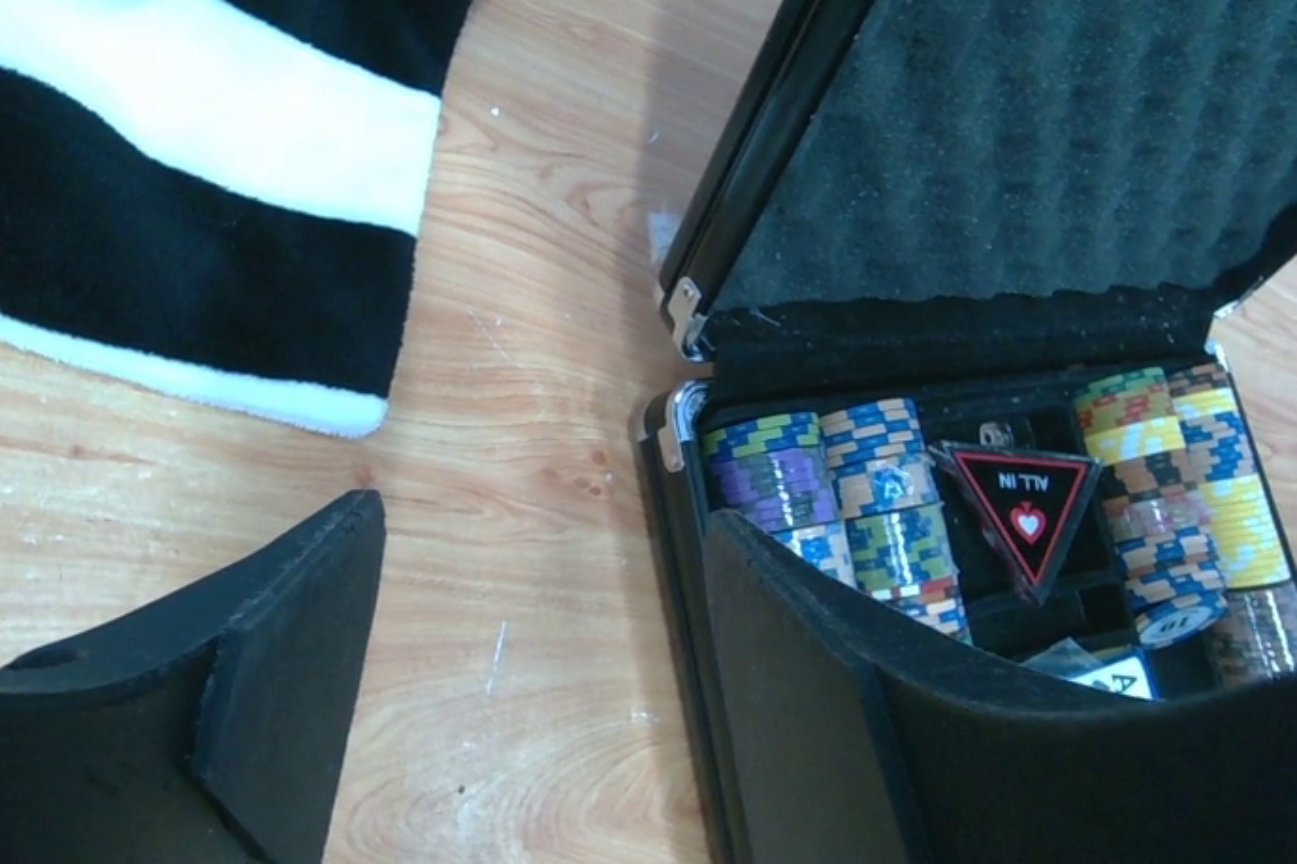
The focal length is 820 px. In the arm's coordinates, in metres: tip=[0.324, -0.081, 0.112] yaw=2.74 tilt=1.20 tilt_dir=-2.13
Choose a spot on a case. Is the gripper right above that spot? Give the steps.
Case: at (1017, 176)
Going straight down, the gripper lands at: (414, 574)
Offset right in the image ≈ 0.166 m
Offset up in the image ≈ 0.126 m
Image right, in the arm's axes = (cos(yaw), sin(yaw)) = (cos(2.74), sin(2.74)) = (-0.920, 0.391)
Image up, in the arm's axes = (-sin(yaw), cos(yaw)) = (-0.391, -0.920)
Move = offset right × image right + offset up × image up = 0.166 × (-0.920, 0.391) + 0.126 × (-0.391, -0.920) = (-0.202, -0.051) m
Target = tip + move = (0.324, -0.081) + (-0.202, -0.051) = (0.122, -0.132) m
Distance to move = √((-0.202)² + (-0.051)²) = 0.208 m
Lined up (within 0.02 m)? 0.208 ≥ 0.02, so no
